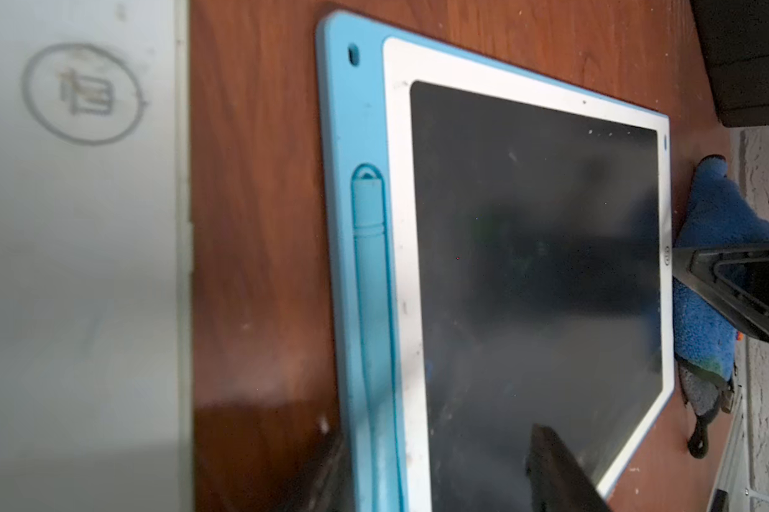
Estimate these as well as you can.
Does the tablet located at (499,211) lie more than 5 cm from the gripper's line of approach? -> no
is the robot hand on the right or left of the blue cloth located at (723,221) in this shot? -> left
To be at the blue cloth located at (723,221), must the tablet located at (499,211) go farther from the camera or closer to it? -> farther
